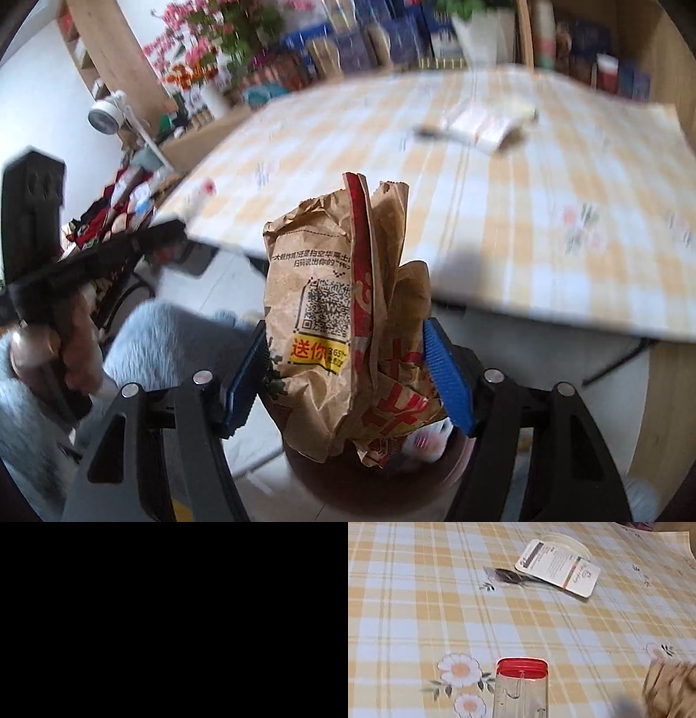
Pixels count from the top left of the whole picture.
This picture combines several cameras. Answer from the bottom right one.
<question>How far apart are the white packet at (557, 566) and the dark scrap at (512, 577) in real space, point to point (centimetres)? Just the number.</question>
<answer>6.8</answer>
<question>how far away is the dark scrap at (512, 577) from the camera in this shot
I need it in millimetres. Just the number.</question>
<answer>417</answer>
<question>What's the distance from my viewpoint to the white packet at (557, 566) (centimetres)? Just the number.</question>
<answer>43.8</answer>
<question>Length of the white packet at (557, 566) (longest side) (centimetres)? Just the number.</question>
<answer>10.9</answer>
